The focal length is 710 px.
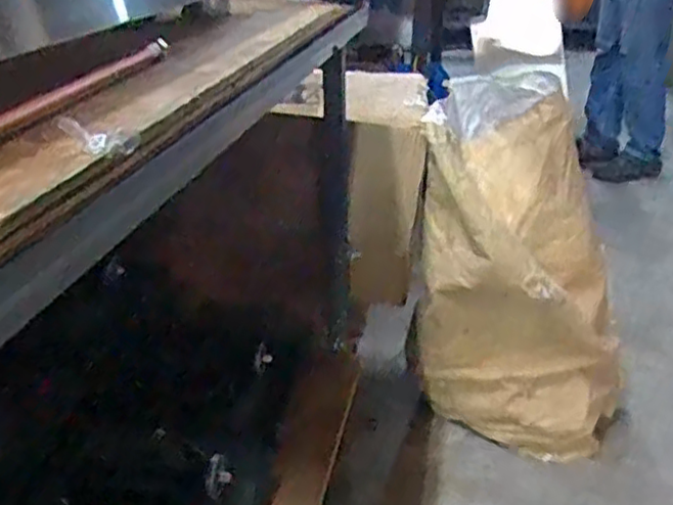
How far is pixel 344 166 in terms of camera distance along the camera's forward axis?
1113 millimetres

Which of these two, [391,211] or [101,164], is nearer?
[101,164]

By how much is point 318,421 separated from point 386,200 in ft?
1.184

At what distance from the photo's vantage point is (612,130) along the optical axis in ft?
8.886

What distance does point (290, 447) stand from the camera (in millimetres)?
998

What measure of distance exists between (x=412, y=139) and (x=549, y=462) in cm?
62.9

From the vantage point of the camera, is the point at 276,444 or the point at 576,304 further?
the point at 576,304

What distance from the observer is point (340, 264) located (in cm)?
122.4

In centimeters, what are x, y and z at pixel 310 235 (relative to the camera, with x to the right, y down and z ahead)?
(-4.4, -2.9, 120.2)

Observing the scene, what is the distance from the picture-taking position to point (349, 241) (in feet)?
3.917

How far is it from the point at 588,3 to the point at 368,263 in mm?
1805

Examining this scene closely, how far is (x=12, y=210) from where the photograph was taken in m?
0.257

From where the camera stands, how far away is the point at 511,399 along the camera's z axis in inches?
49.66

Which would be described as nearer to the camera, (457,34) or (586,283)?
(586,283)

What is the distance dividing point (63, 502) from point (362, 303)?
60.1 cm

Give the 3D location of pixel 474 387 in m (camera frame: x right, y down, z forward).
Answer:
(0.252, 0.249, 1.294)

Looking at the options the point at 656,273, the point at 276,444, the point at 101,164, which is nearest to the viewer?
the point at 101,164

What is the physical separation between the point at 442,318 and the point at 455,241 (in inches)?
6.05

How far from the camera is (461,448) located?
128.2cm

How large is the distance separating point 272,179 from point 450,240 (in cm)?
30.6

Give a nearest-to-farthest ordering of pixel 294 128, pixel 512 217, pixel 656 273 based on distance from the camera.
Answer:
pixel 294 128 < pixel 512 217 < pixel 656 273

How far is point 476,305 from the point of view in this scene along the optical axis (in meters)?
1.172

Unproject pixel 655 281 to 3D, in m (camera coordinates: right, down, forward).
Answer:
(0.833, 0.076, 1.845)
